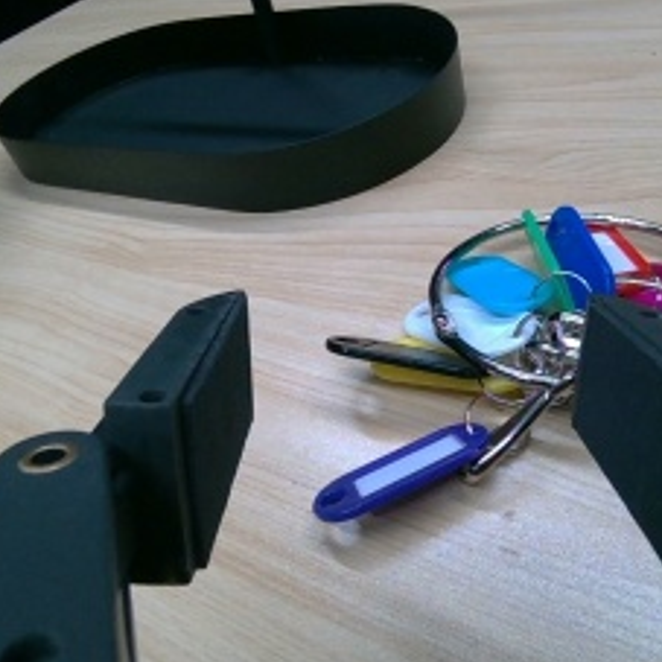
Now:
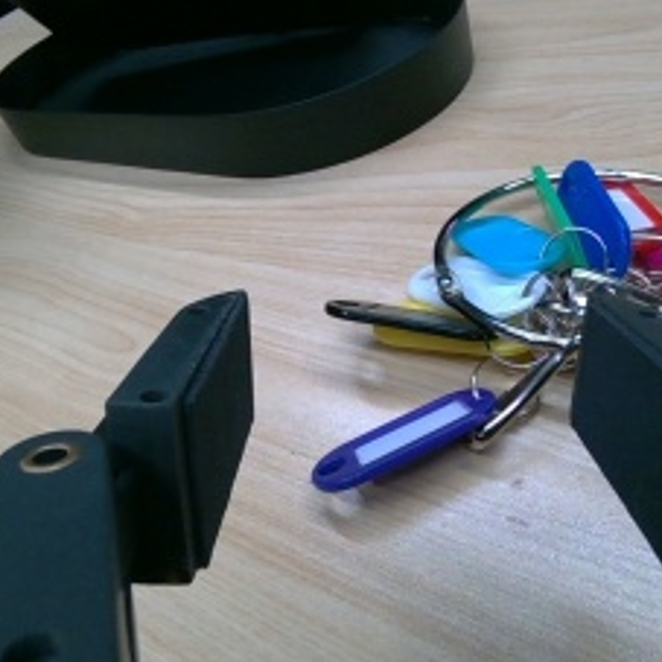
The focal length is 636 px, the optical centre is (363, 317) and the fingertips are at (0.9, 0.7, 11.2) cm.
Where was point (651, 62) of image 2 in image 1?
[634, 110]
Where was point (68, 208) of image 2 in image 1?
[70, 237]
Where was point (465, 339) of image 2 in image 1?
[459, 377]
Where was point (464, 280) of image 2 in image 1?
[458, 318]
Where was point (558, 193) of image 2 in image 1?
[546, 237]
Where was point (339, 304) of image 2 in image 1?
[339, 341]
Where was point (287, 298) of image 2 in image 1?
[286, 331]
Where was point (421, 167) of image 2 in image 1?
[415, 206]
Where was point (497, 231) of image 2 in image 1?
[489, 271]
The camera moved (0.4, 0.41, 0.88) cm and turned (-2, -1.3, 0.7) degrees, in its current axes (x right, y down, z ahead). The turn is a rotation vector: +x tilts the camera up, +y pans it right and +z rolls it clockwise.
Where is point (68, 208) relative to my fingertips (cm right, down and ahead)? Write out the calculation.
In image 1: (70, 237)
Lens distortion: small
Without the rotation = (70, 237) rotated by (2, 1.3, -0.7) degrees = (85, 219)
Disparity in x = 85 − 68 = 17 px
Pixels from centre = 85 − 363 = -278 px
Depth = (focal length × move right − pixels from centre × move ahead) ÷ disparity = (636 × 0.4 − (-278) × 0.88) ÷ 17 = (254.4 − (-244.64)) ÷ 17 = 499.04 ÷ 17 = 29.4 cm
Right of the camera = (x − centre x) × depth ÷ focal length = (68 − 363) × 29.4 ÷ 636 = -13.6 cm
Down from the camera = (y − centre y) × depth ÷ focal length = (208 − 317) × 29.4 ÷ 636 = -5.0 cm
From the fingertips = (right, down, depth) − fingertips = (-13.6, -5.0, 29.4) − (0.9, 0.7, 11.2) = (-14.5, -5.7, 18.2) cm
Is that point where the fingertips would close? no
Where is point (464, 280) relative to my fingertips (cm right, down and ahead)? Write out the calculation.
In image 1: (458, 318)
Lens distortion: small, but the point shifts too little to triangulate reliably
Depth by eye ≈ 18.0 cm
Right of the camera = (x − centre x) × depth ÷ focal length = (464 − 363) × 18.0 ÷ 636 = 2.9 cm
Down from the camera = (y − centre y) × depth ÷ focal length = (280 − 317) × 18.0 ÷ 636 = -1.0 cm
From the fingertips = (right, down, depth) − fingertips = (2.9, -1.0, 18.0) − (0.9, 0.7, 11.2) = (2.0, -1.7, 6.8) cm
Is that point where the fingertips would close? no
